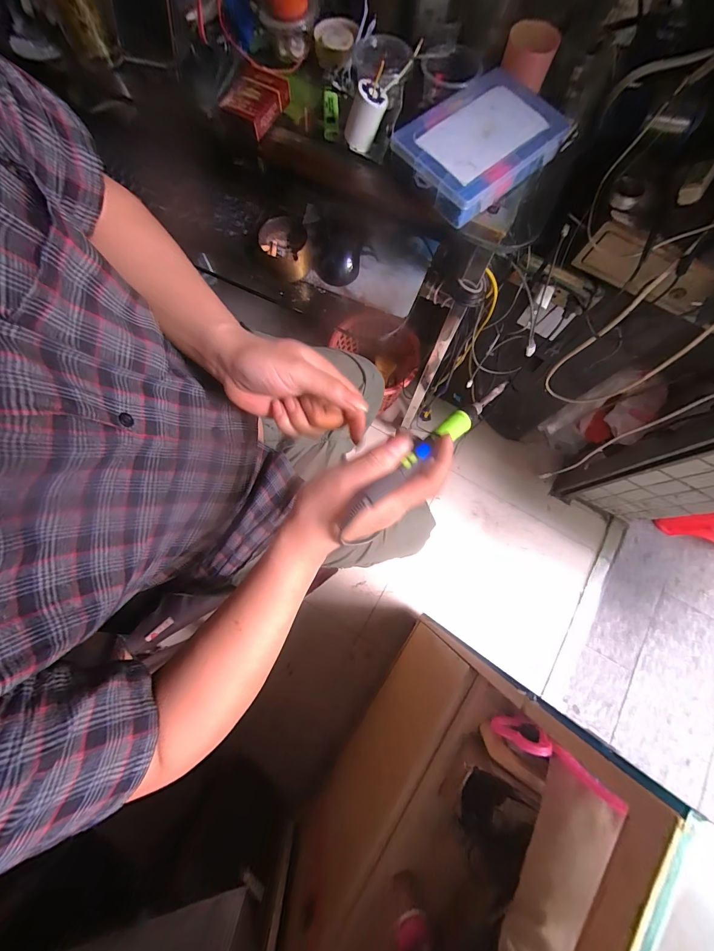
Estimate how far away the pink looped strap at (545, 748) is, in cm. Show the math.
Edge pixels: (500, 715), (623, 817)
Real size ≈ 19.9 cm
Size in pixels = sqrt((623 - 500)^2 + (817 - 715)^2) = 160 px
Focal length ≈ 340 px
Distance = focal length * real size / size in pixels = 340 * 19.9 / 160 = 42.3 cm
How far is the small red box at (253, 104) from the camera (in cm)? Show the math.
Edge pixels: (287, 79), (250, 129)
Real size ≈ 8.3 cm
Size in pixels = sqrt((287 - 250)^2 + (129 - 79)^2) = 62 px
Distance = focal length * real size / size in pixels = 340 * 8.3 / 62 = 45.5 cm
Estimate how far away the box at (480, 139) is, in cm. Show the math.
Edge pixels: (439, 210), (563, 115)
Real size ≈ 19.4 cm
Size in pixels = sqrt((563 - 439)^2 + (210 - 115)^2) = 156 px
Distance = focal length * real size / size in pixels = 340 * 19.4 / 156 = 42.3 cm
